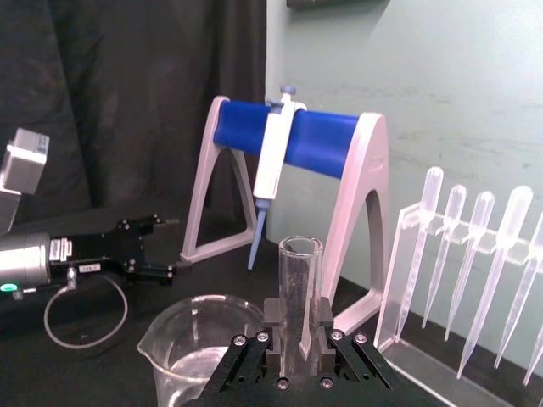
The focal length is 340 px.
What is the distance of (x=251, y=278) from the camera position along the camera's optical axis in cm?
55.8

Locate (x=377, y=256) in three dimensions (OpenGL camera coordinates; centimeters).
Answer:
(14.3, -7.1, -44.8)

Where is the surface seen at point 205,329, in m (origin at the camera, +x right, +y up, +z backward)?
(-0.060, -0.116, -0.308)

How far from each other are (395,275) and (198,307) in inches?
8.11

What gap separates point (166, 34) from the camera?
0.764 meters

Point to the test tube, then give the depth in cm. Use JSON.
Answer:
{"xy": [301, 275], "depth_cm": 13.6}

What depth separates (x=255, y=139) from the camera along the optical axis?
0.470 meters

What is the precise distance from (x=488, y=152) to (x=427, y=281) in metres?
0.320

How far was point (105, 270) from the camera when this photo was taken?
1.264ft

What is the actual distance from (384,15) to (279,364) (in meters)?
0.753

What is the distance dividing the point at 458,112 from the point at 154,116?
2.193ft

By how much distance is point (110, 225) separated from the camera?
27.85 inches

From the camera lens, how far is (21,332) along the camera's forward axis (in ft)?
1.359

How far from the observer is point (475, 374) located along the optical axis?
1.239 ft

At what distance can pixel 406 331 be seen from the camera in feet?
1.417

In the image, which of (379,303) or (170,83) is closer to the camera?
(379,303)

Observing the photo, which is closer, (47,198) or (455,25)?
(455,25)

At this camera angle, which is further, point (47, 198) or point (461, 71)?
point (47, 198)
